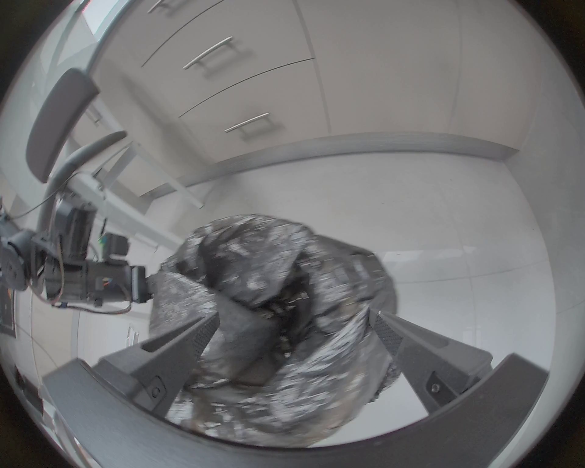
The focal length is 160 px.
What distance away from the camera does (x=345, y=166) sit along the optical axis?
49.9 cm

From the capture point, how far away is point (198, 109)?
36.2cm

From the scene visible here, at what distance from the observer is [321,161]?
543mm

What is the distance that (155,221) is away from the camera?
0.752 m

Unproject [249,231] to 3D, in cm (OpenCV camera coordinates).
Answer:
(-4.3, -0.2, 15.4)

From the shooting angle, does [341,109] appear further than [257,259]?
Yes

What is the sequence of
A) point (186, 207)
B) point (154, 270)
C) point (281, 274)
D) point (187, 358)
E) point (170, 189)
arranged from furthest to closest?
point (170, 189) > point (186, 207) > point (154, 270) > point (281, 274) > point (187, 358)

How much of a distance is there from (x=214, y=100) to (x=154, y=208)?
0.902 metres

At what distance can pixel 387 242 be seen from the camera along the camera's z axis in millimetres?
341

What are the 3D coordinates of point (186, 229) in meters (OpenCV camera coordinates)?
(-0.457, -0.017, 0.600)

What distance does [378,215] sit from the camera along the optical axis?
1.247 feet

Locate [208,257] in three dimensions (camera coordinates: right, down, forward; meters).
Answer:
(-0.098, 0.027, 0.170)

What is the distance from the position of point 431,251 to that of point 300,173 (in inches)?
18.22

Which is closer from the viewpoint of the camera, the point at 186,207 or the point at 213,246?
the point at 213,246

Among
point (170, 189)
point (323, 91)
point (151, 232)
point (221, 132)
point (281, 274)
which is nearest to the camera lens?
point (281, 274)

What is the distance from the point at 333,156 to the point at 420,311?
0.547m

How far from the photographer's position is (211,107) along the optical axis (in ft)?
1.178

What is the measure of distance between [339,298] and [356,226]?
319mm

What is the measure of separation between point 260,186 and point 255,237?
1.528 feet

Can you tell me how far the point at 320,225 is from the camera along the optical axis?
1.371 feet

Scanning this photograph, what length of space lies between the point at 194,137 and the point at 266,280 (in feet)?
1.964

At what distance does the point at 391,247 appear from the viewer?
1.094 feet

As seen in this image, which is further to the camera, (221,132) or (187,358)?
(221,132)
